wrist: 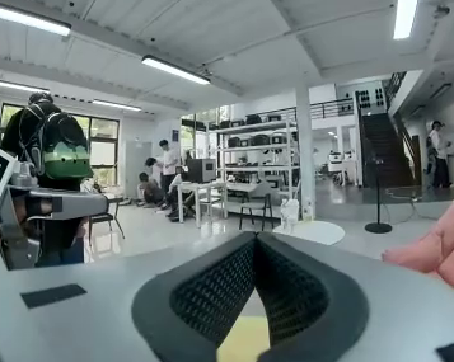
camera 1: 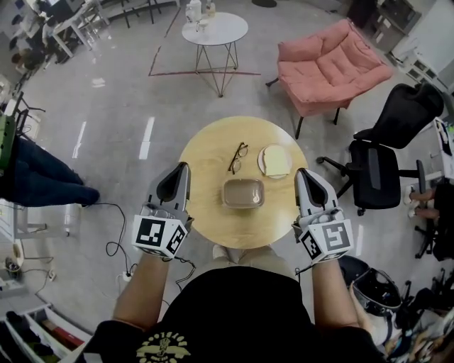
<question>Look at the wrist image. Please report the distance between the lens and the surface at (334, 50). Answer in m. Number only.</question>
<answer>2.26</answer>
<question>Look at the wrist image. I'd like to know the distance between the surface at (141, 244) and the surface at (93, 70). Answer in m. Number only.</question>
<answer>3.31</answer>
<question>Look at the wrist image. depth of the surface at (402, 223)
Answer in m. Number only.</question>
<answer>2.31</answer>
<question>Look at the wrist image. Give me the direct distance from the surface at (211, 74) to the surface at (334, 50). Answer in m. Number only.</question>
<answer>2.34</answer>
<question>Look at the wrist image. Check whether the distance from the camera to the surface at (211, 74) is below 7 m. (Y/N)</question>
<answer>Y.</answer>
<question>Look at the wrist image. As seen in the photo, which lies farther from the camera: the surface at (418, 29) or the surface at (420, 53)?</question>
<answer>surface at (420, 53)</answer>
